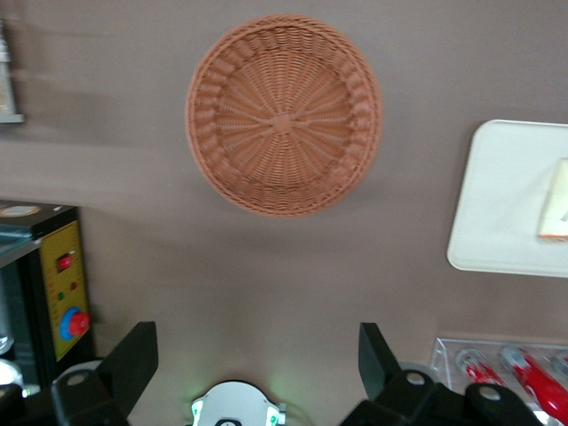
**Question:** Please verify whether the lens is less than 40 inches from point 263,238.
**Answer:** yes

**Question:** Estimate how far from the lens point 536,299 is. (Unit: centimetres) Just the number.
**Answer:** 65

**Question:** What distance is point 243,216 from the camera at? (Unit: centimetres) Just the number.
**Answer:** 62

